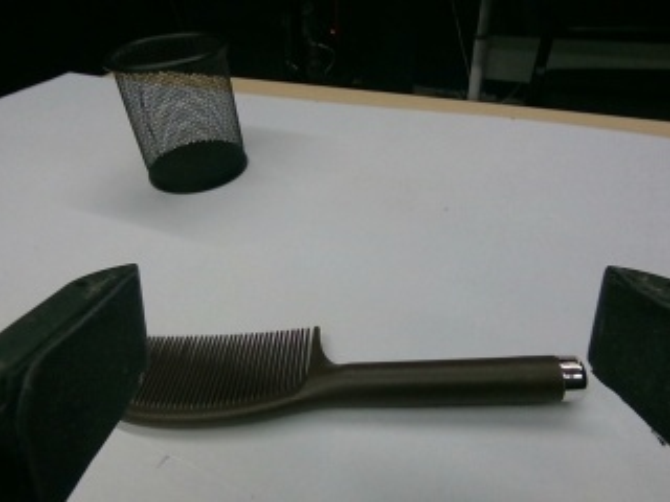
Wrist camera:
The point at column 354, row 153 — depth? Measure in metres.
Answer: The point at column 354, row 153 sits about 0.387 metres away.
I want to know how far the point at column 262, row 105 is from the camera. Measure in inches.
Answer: It's roughly 19.2 inches from the lens.
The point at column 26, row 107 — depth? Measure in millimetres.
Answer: 532 millimetres from the camera.
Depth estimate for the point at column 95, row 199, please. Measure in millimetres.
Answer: About 353 millimetres from the camera.
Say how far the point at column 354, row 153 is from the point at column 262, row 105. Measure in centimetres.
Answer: Straight line: 15.7 centimetres.
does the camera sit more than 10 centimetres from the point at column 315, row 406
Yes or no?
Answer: yes
